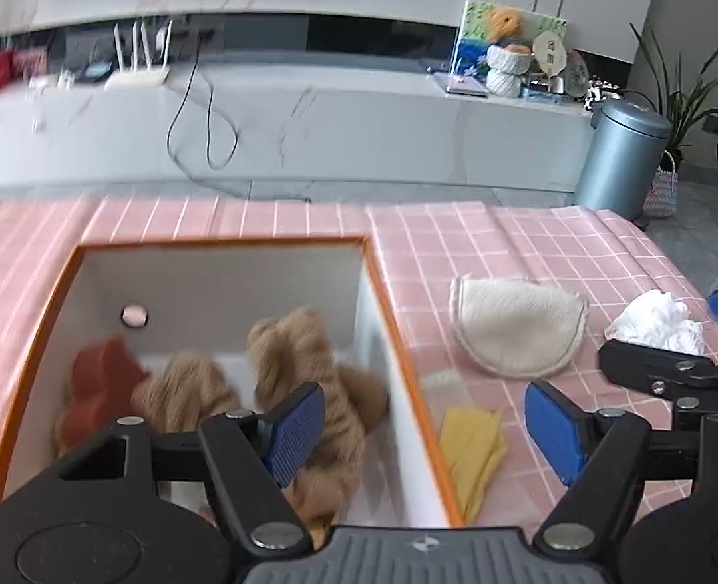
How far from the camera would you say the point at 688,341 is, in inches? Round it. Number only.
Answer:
16
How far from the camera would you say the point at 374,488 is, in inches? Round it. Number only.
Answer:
13
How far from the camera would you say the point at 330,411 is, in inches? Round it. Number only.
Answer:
11
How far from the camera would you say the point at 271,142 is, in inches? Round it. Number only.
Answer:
58
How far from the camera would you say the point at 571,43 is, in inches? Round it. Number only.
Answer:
62
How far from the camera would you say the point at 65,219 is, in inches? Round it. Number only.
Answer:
22
